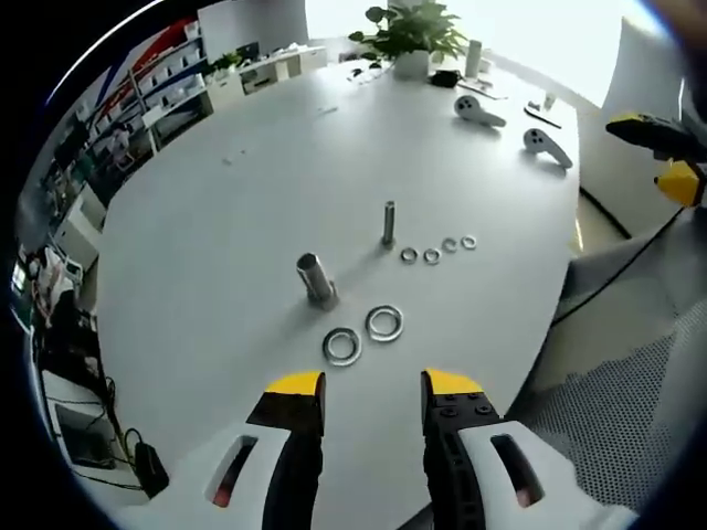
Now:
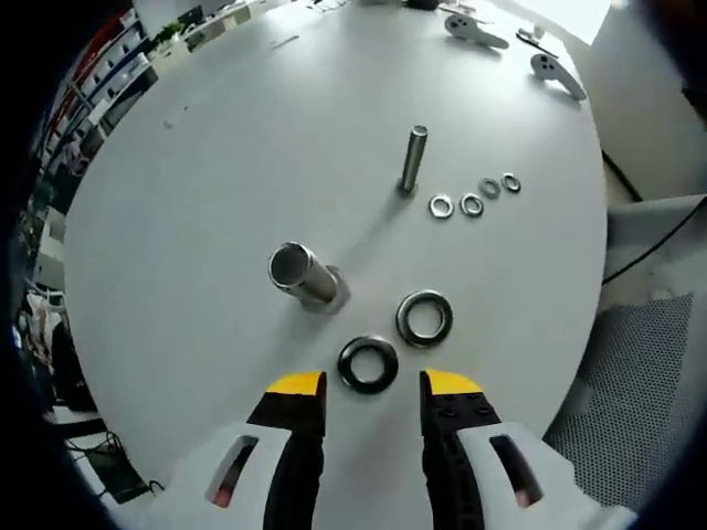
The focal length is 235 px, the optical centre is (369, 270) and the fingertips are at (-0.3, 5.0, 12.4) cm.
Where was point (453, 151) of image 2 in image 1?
[432, 215]
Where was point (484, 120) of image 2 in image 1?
[470, 190]
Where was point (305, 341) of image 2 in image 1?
[300, 331]
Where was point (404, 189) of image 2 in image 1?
[385, 241]
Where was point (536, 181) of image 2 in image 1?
[494, 241]
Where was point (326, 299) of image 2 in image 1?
[322, 299]
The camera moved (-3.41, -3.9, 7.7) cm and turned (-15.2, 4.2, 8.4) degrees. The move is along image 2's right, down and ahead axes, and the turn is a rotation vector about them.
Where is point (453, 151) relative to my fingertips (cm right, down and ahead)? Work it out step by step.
Same point in image 1: (432, 215)
Lens distortion: too large to triangulate
Depth by eye ≈ 17.4 cm
Right of the camera ≈ 7.2 cm
Down from the camera ≈ -10.2 cm
From the fingertips = (right, down, depth) − fingertips = (7.2, -10.2, 17.4) − (-0.3, 5.0, 12.4) = (7.5, -15.2, 5.0) cm
Between the fingers? no
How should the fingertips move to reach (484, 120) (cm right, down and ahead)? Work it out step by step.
Same point in image 1: (470, 190)
Lens distortion: too large to triangulate
Depth by eye ≈ 18.6 cm
Right of the camera ≈ 12.0 cm
Down from the camera ≈ -15.5 cm
From the fingertips = (right, down, depth) − fingertips = (12.0, -15.5, 18.6) − (-0.3, 5.0, 12.4) = (12.3, -20.5, 6.2) cm
Between the fingers? no
